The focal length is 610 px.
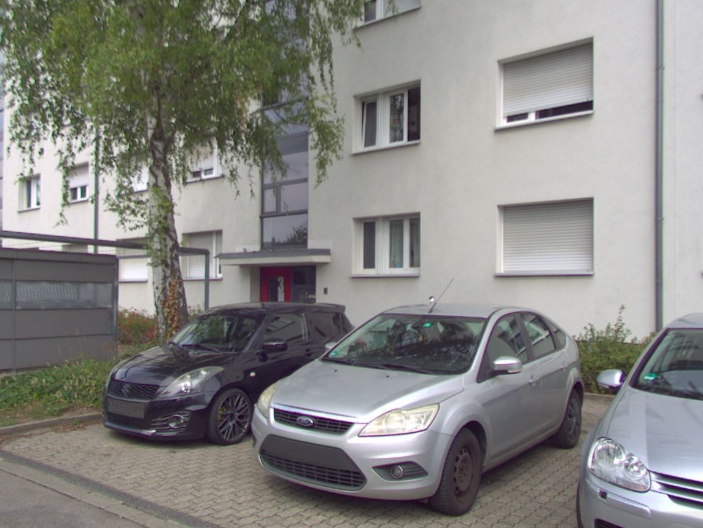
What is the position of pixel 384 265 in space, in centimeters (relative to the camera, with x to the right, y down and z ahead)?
(70, 4, 1382)

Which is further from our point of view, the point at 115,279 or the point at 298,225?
the point at 298,225

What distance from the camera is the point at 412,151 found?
43.3ft

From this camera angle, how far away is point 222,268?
54.0ft

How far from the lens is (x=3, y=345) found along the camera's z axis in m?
10.8

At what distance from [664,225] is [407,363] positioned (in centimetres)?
722

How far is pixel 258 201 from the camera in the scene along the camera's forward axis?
15774 mm

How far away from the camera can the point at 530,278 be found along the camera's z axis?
1168 cm

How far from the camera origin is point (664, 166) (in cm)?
1040

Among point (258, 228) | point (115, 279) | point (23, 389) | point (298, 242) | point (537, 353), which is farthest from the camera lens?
point (298, 242)

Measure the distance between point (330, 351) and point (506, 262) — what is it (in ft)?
23.3

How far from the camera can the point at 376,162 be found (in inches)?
540

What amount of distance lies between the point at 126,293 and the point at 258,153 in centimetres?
850

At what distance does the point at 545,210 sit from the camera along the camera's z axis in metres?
11.9

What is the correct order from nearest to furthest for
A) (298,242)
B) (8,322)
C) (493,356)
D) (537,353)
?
(493,356) → (537,353) → (8,322) → (298,242)

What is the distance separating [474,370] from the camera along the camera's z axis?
15.8 feet

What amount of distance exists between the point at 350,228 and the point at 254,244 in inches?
119

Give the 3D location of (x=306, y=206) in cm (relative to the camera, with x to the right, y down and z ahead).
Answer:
(-135, -163, 1792)

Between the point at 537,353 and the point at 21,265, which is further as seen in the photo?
the point at 21,265

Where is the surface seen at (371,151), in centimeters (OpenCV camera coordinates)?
(43, -242, 1378)

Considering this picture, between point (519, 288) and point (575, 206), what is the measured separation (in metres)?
1.74

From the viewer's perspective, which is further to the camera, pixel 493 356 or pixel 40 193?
pixel 40 193

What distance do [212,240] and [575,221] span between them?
31.9ft
